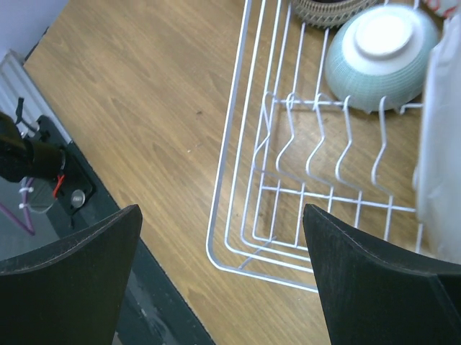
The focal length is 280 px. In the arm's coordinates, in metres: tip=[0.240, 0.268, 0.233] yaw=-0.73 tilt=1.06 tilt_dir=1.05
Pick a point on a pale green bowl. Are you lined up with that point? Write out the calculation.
Pale green bowl: pixel (367, 86)
Spot straight below the gripper: (288, 214)
Offset right in the picture ~ 0.093 m
Offset up in the picture ~ 0.124 m
Picture right, in the arm's axes = (cos(yaw), sin(yaw)) = (cos(-0.73), sin(-0.73)) = (0.745, -0.667)
Picture up, in the arm's axes = (-sin(yaw), cos(yaw)) = (0.667, 0.745)
Move = offset right * picture right + offset up * picture up = 0.093 * (0.745, -0.667) + 0.124 * (0.667, 0.745) = (0.152, 0.030) m
New position = tip + move = (0.240, 0.268) + (0.152, 0.030) = (0.392, 0.298) m
Distance to move = sqrt(0.152**2 + 0.030**2) = 0.155 m
Lined up (within 0.02 m)? 0.155 >= 0.02, so no
